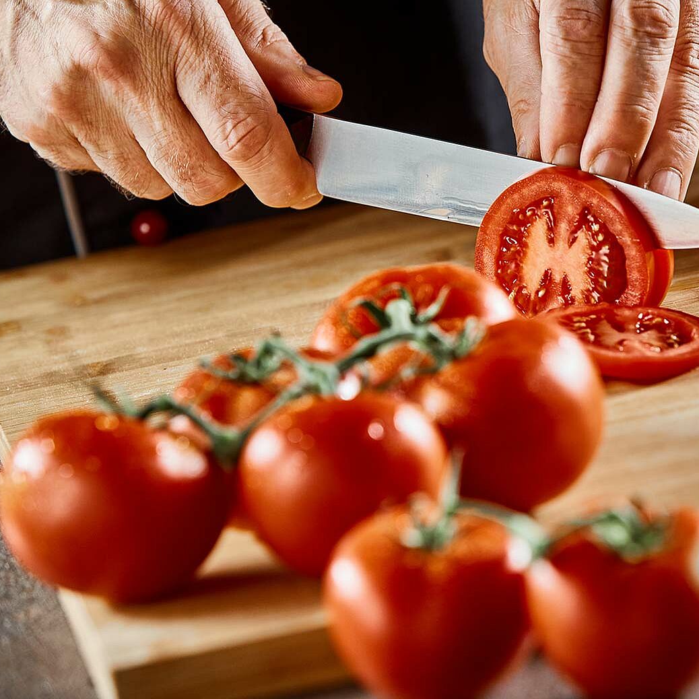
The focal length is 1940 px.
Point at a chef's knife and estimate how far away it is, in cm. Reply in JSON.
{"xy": [465, 180], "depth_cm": 71.2}
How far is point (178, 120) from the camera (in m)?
0.709
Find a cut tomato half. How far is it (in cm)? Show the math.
Location: (570, 245)
Opposite edges: (482, 225), (673, 266)
Size in the image = √((673 - 482)² + (266 - 225)²) = 195 px
Actual size ≈ 7.0 cm
Depth = focal length × actual size / size in the image = 1940 × 7.0 / 195 = 69.6 cm
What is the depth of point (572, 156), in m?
0.696
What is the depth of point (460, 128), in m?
0.949
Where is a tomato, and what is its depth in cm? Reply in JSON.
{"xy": [110, 505], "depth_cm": 51.2}
